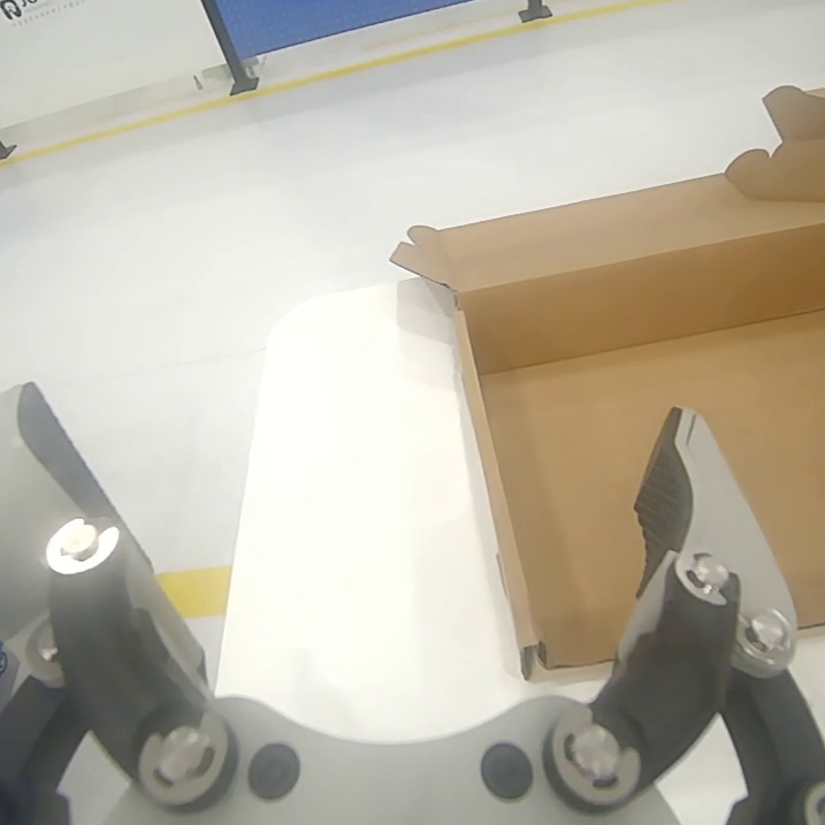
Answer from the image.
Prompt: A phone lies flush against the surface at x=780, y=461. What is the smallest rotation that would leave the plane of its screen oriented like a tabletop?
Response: 1°

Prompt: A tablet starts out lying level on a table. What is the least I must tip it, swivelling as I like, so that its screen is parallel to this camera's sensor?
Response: 39°

